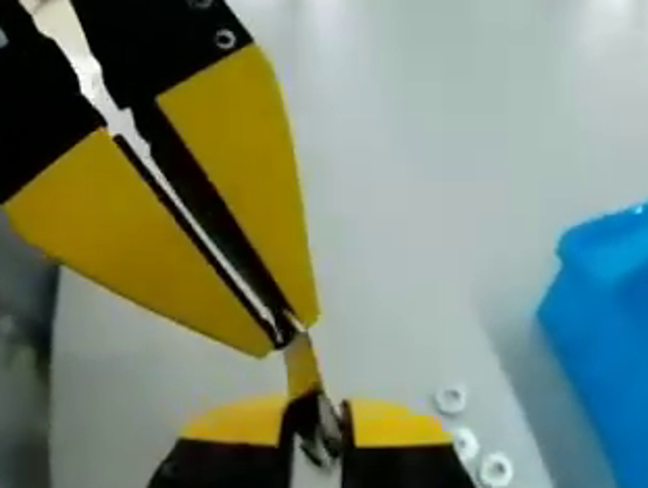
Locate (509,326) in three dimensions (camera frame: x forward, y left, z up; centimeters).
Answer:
(20.4, -9.2, -4.3)

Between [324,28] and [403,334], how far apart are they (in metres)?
0.351

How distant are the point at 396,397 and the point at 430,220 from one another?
108 millimetres

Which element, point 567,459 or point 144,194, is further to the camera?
point 567,459

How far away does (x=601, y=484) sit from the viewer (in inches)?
5.78

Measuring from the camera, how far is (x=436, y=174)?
27.4 cm

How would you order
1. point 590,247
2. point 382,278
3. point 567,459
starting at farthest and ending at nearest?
1. point 382,278
2. point 590,247
3. point 567,459

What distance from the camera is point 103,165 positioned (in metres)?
0.059

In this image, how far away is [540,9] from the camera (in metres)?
0.466

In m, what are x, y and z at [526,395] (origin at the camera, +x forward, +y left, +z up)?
(0.181, -0.092, -0.072)

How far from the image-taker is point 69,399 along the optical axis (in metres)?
0.181

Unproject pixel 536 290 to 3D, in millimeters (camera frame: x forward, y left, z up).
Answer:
(216, -112, -28)

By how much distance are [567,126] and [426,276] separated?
194mm

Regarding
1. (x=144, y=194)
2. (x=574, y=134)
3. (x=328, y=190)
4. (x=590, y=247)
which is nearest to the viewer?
(x=144, y=194)

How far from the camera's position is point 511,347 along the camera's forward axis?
0.197 meters

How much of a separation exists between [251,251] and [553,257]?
0.689 ft

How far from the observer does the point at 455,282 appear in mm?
222

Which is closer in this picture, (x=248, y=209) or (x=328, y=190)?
(x=248, y=209)

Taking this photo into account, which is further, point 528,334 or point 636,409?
point 528,334

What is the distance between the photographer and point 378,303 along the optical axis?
0.217 m

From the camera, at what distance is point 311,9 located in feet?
1.535

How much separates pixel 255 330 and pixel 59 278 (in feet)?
0.708

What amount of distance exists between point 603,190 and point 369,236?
0.554ft
